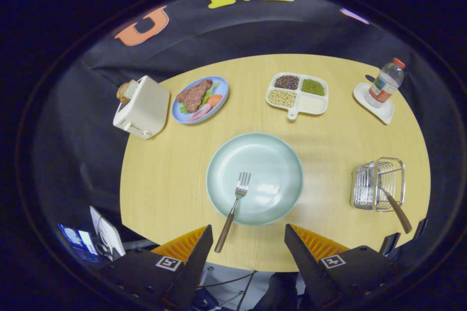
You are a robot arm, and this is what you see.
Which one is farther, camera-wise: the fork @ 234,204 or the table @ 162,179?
The table.

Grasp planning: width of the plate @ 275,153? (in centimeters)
~20.0 centimeters.

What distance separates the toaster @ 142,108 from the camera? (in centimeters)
~28.4 centimeters.

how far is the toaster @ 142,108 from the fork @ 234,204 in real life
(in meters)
~0.384 meters.

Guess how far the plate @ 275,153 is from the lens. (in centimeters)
~30.1 centimeters.

